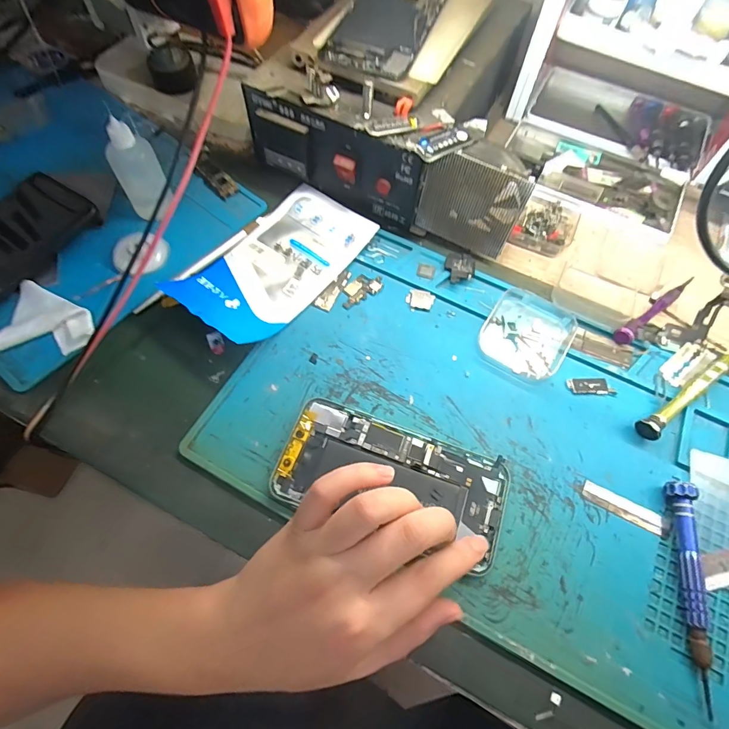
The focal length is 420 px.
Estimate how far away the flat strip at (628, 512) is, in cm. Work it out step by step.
Edge pixels: (581, 488), (666, 529)
True size across the view ≈ 6.2 cm
Size in pixels = √((666 - 581)² + (529 - 488)²) = 94 px
Depth = focal length · true size / size in pixels = 420 · 6.2 / 94 = 27.7 cm
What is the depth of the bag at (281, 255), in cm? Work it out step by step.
Edge pixels: (201, 321), (355, 212)
True size across the view ≈ 15.5 cm
Size in pixels = √((355 - 201)² + (321 - 212)²) = 189 px
Depth = focal length · true size / size in pixels = 420 · 15.5 / 189 = 34.4 cm
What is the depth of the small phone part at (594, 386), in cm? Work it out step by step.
Edge pixels: (567, 388), (613, 388)
True size across the view ≈ 3.5 cm
Size in pixels = 613 - 567 = 46 px
Depth = focal length · true size / size in pixels = 420 · 3.5 / 46 = 32.0 cm
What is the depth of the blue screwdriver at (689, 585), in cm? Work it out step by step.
Edge pixels: (687, 482), (709, 720)
True size across the view ≈ 14.4 cm
Size in pixels = √((709 - 687)² + (720 - 482)²) = 239 px
Depth = focal length · true size / size in pixels = 420 · 14.4 / 239 = 25.3 cm
